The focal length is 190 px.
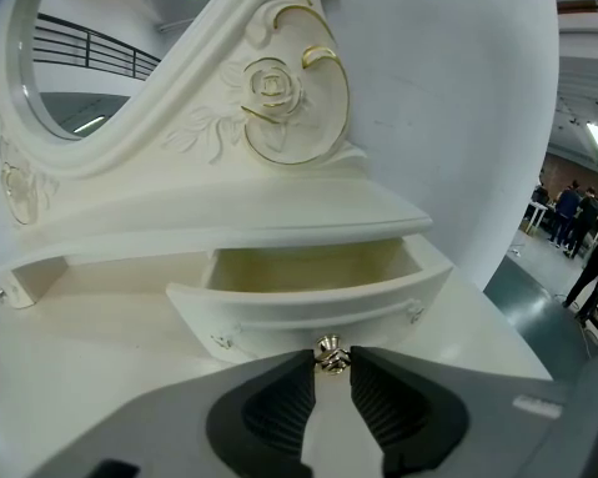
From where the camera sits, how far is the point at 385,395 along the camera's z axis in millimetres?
62

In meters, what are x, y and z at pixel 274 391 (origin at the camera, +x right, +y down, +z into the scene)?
(-0.012, 0.061, 0.063)

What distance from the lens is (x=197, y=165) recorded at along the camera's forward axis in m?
0.21

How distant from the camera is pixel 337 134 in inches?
8.11

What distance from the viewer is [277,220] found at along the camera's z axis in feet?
0.41

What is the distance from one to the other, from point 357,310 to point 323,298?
22 millimetres

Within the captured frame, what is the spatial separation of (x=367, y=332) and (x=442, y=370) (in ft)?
0.19

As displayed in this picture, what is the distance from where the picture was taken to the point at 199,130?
0.638ft

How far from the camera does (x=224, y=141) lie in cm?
20.3

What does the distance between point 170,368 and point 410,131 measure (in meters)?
0.40

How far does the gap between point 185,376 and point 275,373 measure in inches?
3.95

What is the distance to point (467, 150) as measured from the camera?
10.07 inches

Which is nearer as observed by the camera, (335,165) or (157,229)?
(157,229)

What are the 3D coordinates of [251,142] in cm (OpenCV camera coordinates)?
(-5.5, -10.9, 20.5)

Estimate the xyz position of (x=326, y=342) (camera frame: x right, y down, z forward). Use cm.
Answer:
(1.6, 6.4, 10.5)

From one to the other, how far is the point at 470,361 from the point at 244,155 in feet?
1.01

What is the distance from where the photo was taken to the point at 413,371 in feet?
0.19

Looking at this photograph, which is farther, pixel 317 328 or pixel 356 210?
pixel 356 210

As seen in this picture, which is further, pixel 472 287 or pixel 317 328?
pixel 472 287

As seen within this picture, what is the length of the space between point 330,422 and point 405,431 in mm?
56

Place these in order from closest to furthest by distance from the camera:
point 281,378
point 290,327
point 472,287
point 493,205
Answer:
point 281,378 → point 290,327 → point 472,287 → point 493,205

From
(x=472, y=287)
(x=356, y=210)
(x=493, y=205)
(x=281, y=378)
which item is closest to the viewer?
(x=281, y=378)

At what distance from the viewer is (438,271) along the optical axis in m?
0.10
